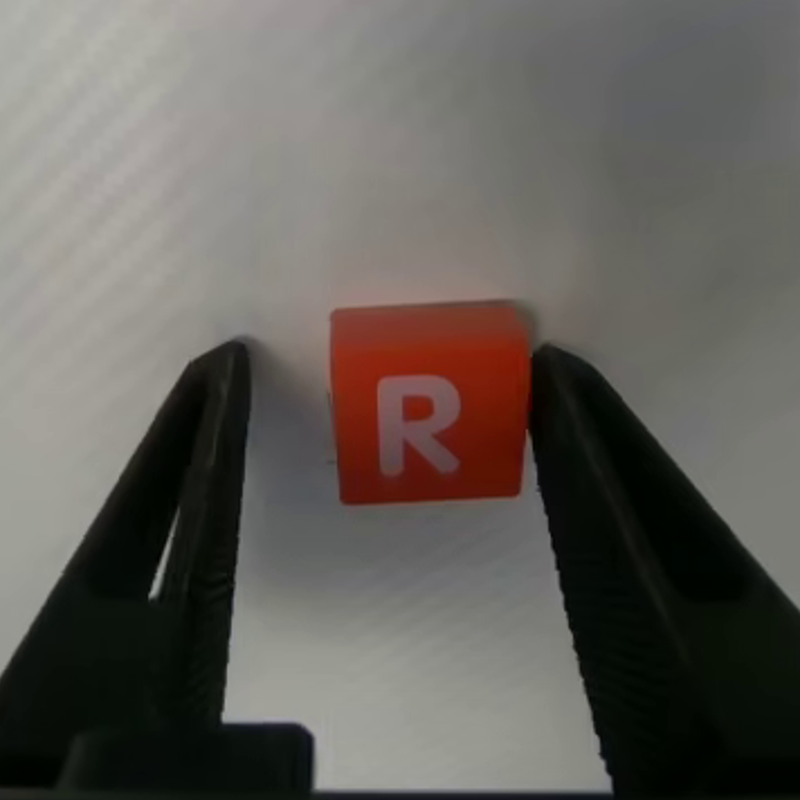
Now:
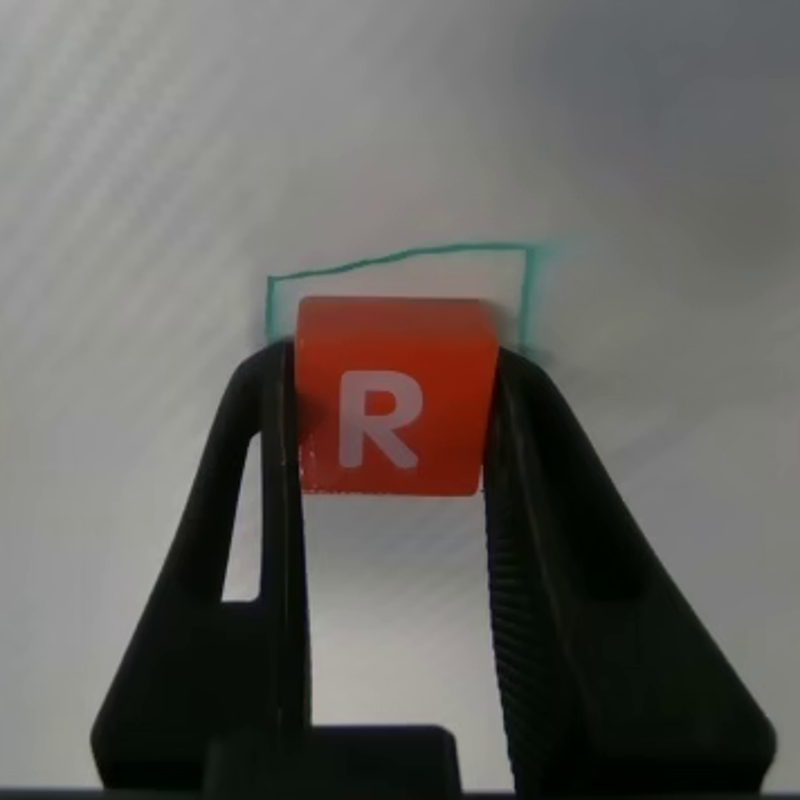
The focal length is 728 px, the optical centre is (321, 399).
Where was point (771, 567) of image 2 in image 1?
out of view
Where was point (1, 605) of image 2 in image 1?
out of view
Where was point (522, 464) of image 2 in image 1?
on the gripper
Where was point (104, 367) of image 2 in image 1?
out of view
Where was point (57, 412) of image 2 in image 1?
out of view
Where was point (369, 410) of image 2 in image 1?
moved
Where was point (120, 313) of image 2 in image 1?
out of view
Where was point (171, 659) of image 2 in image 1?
on the gripper
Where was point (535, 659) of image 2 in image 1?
on the gripper
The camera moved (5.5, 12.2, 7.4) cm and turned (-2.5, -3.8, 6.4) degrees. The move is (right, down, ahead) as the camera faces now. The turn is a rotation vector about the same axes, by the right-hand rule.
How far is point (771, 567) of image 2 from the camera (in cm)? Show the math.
In image 1: out of view, so can't triangulate
Depth ≈ 14.4 cm
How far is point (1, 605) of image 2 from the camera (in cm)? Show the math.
In image 1: out of view, so can't triangulate
Depth ≈ 15.5 cm
